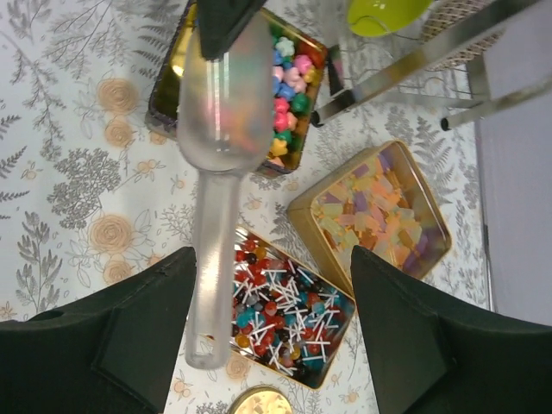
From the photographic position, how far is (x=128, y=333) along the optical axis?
0.083 meters

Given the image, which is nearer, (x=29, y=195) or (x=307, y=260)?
(x=29, y=195)

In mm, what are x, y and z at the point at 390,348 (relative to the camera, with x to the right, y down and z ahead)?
(34, 41, 100)

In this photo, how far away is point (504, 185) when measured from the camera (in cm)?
60.5

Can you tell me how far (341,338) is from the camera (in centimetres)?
39.9

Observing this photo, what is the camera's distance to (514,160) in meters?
0.588

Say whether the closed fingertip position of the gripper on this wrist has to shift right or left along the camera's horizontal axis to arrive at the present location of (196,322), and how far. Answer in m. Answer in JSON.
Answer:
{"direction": "left", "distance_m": 0.047}

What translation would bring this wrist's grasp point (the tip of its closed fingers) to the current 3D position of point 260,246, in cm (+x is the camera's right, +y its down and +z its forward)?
(-1.7, 2.3, 25.8)

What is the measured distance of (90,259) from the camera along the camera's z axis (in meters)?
0.337

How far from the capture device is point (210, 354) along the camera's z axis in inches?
8.02

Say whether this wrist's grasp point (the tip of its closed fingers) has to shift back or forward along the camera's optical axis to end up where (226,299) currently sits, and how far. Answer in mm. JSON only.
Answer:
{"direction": "forward", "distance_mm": 55}

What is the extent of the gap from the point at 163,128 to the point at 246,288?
0.196 meters

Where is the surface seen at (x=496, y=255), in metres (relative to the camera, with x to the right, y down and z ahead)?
(0.404, 0.082, 0.617)

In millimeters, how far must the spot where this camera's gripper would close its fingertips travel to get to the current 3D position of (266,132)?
102

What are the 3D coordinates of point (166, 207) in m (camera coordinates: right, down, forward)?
(-0.120, -0.004, 0.373)

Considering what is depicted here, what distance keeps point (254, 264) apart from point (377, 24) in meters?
0.368

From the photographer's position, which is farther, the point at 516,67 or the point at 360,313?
the point at 516,67

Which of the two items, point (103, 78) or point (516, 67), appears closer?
point (103, 78)

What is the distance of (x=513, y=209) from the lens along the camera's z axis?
1.943 feet

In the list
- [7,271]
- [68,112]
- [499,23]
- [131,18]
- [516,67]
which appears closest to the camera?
[499,23]

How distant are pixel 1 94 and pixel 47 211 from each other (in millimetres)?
117

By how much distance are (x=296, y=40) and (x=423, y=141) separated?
0.274 m

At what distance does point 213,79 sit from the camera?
8.42 inches

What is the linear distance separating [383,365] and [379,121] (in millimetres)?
466

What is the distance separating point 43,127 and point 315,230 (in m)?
0.301

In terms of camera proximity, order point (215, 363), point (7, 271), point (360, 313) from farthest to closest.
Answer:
point (7, 271) → point (215, 363) → point (360, 313)

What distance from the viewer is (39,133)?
326 millimetres
